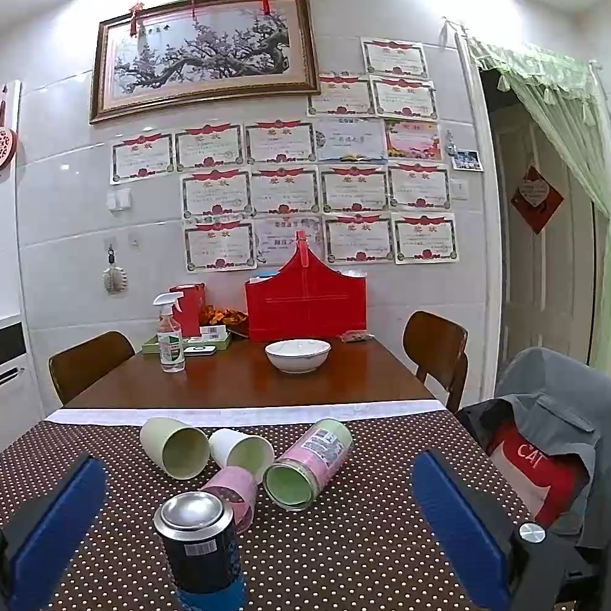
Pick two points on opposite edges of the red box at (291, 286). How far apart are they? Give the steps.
Physical size ≈ 42.1 cm
Edge pixels: (245, 288), (366, 284)
Size in pixels = √((366 − 245)² + (288 − 284)²) = 121 px
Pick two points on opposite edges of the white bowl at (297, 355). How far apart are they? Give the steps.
Physical size ≈ 15.3 cm
Edge pixels: (267, 358), (328, 355)
Size in pixels = √((328 − 267)² + (358 − 355)²) = 61 px
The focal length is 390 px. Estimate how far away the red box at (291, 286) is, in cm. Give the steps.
Depth = focal length × physical size / size in pixels = 390 × 42.1 / 121 = 135.7 cm
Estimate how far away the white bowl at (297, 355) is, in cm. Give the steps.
Depth = focal length × physical size / size in pixels = 390 × 15.3 / 61 = 97.8 cm
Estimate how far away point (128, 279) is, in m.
1.539
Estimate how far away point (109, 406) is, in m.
0.831
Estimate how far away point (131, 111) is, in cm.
134.9
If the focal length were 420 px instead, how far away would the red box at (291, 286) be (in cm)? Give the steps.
Depth = focal length × physical size / size in pixels = 420 × 42.1 / 121 = 146.1 cm
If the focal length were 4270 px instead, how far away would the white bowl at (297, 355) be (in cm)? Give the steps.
Depth = focal length × physical size / size in pixels = 4270 × 15.3 / 61 = 1071.0 cm
